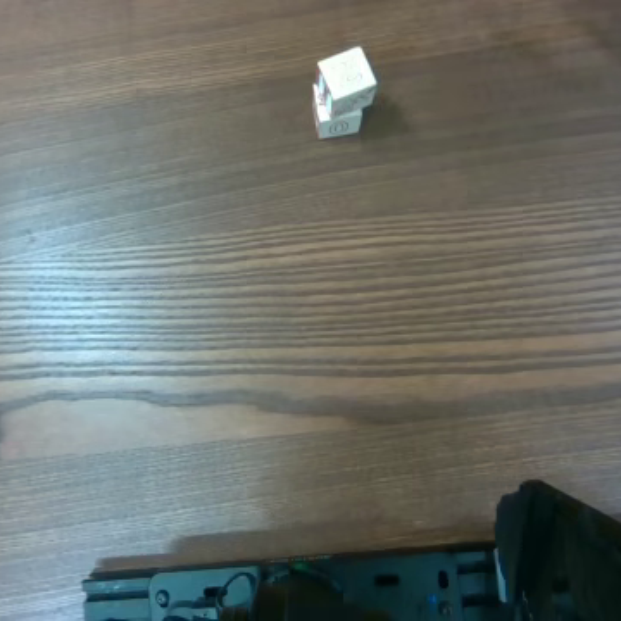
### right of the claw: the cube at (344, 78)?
Yes.

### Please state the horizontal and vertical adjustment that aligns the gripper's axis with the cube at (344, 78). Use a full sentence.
The in-plane displacement from the gripper axis to the cube at (344, 78) amounts to 6 centimetres to the right and 5 centimetres up.

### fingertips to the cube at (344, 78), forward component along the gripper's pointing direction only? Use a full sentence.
The forward distance from the fingertips along the gripper's axis to the cube at (344, 78) is 32 centimetres.

